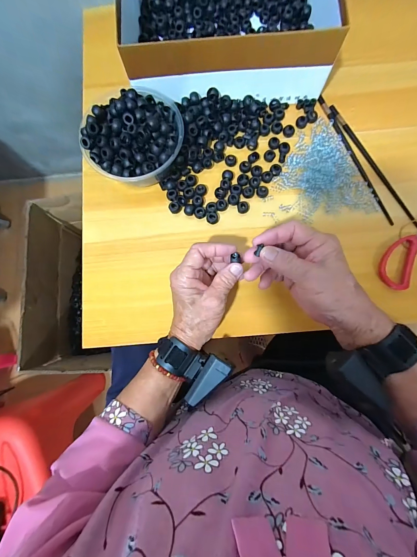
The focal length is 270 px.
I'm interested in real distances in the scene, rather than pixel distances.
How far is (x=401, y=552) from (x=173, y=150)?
16.92 inches

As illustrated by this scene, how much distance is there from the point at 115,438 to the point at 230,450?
0.123 meters

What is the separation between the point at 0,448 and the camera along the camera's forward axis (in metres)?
0.529

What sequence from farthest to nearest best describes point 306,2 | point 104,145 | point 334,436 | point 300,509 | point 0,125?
point 0,125 → point 306,2 → point 104,145 → point 334,436 → point 300,509

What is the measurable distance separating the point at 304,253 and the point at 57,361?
713 millimetres

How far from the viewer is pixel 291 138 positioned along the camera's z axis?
42.0 centimetres

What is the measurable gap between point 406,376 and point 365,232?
0.214m

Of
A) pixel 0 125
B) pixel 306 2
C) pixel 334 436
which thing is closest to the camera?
pixel 334 436

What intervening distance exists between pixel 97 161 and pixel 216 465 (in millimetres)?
387

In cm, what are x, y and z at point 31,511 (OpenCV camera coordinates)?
(-15.7, 20.6, 23.4)

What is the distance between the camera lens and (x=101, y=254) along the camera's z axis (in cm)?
39.5

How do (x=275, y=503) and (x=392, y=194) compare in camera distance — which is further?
(x=392, y=194)

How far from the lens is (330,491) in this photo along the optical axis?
19.6 cm

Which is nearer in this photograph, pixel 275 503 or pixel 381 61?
pixel 275 503

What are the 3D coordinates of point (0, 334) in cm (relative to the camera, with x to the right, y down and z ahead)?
(-74.4, 19.8, 94.7)

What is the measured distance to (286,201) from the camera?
402 mm

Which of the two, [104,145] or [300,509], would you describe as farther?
[104,145]

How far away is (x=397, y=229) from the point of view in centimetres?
39.3

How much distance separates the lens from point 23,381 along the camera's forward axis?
903 mm

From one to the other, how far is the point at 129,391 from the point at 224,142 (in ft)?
1.238

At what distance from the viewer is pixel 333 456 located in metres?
0.225

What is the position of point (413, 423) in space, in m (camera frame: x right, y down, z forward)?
(0.213, 0.150, 0.276)

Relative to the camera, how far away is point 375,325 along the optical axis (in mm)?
270
